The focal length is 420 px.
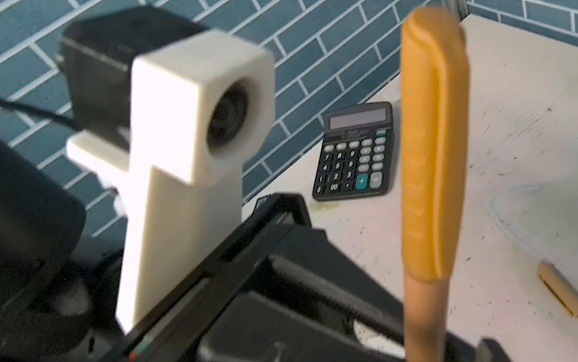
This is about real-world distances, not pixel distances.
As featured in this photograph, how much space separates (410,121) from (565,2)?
63.8cm

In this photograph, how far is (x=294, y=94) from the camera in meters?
0.72

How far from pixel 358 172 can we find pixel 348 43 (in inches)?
9.50

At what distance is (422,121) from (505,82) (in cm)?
60.5

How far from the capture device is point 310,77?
721 millimetres

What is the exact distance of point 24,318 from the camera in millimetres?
157

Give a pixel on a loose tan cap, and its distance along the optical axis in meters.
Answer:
(562, 289), 0.386 meters

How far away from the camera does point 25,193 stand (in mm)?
162

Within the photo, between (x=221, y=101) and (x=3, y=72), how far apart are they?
21.89 inches

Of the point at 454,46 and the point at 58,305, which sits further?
the point at 58,305

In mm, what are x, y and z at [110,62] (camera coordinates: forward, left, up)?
(110, 41, 27)

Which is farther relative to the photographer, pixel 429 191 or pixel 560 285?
pixel 560 285

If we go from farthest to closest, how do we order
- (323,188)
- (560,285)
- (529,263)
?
(323,188) → (529,263) → (560,285)

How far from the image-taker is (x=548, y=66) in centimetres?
55.7

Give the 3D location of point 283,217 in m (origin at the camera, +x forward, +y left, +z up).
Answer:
(0.178, 0.000, -0.013)

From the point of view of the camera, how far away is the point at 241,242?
6.38 inches

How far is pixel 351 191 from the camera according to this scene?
1.958 feet

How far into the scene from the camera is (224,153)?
110 mm
